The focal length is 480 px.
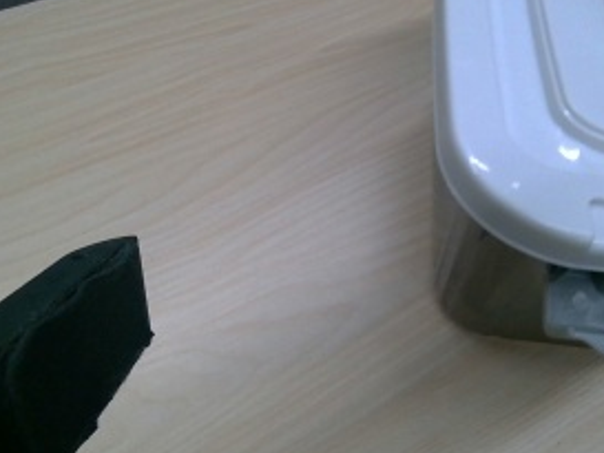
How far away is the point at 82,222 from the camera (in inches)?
11.56

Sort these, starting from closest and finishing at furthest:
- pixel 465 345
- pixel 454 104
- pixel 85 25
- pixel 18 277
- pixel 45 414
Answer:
1. pixel 45 414
2. pixel 454 104
3. pixel 465 345
4. pixel 18 277
5. pixel 85 25

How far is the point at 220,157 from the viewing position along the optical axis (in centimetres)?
31.7

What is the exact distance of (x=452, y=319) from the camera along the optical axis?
25.2 centimetres

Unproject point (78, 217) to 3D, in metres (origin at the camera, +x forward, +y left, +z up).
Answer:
(0.296, 0.133, 0.005)

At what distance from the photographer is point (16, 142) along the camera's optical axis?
33.2 cm

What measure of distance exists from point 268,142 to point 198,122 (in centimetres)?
5.3

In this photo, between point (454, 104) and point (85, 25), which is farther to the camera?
point (85, 25)

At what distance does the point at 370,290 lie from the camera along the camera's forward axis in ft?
0.868

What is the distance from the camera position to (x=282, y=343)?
25.3 cm

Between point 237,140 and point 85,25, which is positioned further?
point 85,25

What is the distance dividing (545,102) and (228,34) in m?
0.282

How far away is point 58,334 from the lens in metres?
0.068

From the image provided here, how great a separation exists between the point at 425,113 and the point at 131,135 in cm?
20.0

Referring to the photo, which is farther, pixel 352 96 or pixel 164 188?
pixel 352 96

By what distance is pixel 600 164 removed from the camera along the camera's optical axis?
0.488 ft

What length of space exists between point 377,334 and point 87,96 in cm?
26.4

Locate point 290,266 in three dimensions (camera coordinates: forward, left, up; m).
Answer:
(0.275, 0.006, -0.023)

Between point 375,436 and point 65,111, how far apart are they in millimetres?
294

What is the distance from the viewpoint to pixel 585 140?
152 mm

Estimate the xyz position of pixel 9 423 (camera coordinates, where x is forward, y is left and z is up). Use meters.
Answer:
(0.060, 0.035, -0.024)

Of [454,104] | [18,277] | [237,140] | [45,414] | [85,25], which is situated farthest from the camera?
[85,25]

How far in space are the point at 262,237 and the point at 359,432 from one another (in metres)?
0.120
